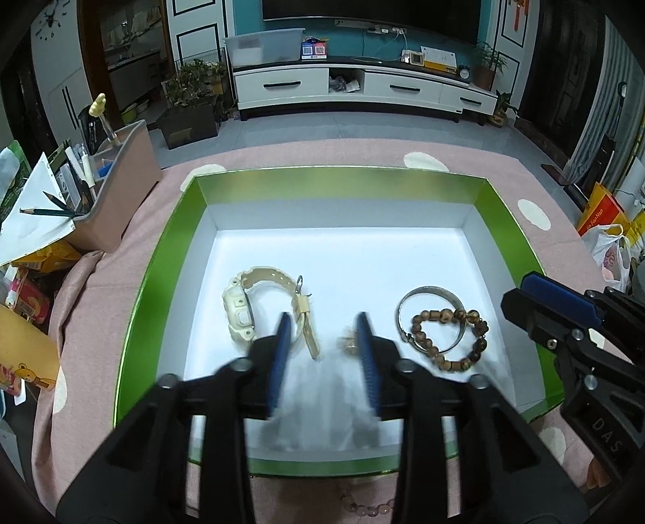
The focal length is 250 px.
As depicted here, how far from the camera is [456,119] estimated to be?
5.206 ft

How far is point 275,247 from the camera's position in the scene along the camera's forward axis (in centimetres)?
23.2

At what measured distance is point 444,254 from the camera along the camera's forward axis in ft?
0.747

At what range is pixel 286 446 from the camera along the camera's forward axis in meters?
0.129

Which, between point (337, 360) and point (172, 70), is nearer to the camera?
point (337, 360)

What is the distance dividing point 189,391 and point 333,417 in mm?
117

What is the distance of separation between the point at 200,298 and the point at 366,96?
1.703 m

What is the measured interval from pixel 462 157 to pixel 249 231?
0.366 m

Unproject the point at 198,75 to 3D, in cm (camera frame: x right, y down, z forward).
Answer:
(-82.9, -120.5, 117.4)

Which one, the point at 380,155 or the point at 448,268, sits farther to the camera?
the point at 380,155

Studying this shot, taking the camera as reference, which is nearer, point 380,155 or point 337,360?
point 337,360

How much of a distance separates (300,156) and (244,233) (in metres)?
0.152

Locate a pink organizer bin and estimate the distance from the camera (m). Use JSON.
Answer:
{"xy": [125, 181], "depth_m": 0.238}

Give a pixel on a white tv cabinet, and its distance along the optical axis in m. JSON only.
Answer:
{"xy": [363, 91], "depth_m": 1.387}

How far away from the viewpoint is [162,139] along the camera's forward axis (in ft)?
4.685

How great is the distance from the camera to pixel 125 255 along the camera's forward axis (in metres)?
0.228

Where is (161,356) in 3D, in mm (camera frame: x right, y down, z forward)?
(-107, 67, 129)

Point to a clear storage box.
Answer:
(264, 46)

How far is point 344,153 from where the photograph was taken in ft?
1.107

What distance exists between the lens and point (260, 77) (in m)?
1.218
